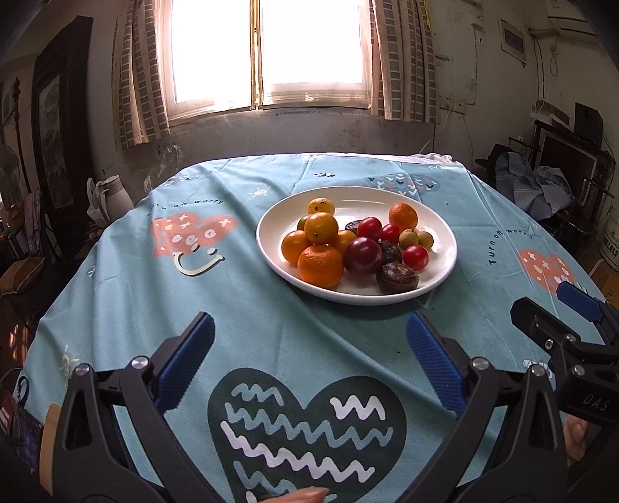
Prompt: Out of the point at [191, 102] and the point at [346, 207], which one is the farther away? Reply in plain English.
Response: Between the point at [191, 102] and the point at [346, 207], the object deeper in the scene is the point at [191, 102].

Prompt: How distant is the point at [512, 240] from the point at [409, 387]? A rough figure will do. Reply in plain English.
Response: The distance of the point at [409, 387] from the point at [512, 240] is about 31 cm.

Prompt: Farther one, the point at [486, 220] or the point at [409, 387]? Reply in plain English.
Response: Of the point at [486, 220] and the point at [409, 387], the camera is farther from the point at [486, 220].

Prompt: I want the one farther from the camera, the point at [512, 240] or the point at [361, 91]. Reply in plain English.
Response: As for the point at [512, 240] and the point at [361, 91], the farther away is the point at [361, 91].

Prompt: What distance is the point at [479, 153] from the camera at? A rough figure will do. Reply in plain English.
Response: The distance between the lens and the point at [479, 153] is 108 cm.

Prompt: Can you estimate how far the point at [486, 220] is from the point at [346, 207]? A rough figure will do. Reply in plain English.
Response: Taking depth into account, the point at [346, 207] and the point at [486, 220] are 26 cm apart.

